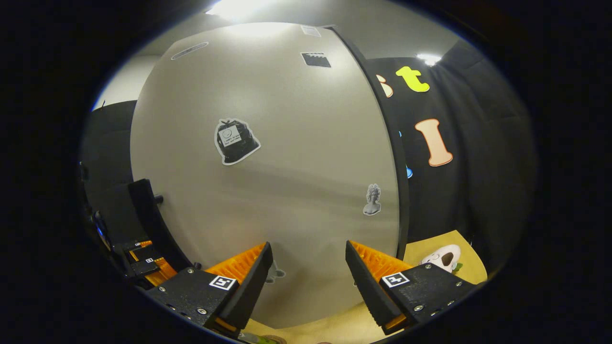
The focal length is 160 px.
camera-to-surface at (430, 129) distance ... 61.1 cm
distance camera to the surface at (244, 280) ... 7.2 cm
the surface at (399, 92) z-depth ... 70.9 cm
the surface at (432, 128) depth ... 60.4 cm
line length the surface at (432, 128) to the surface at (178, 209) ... 104.1 cm
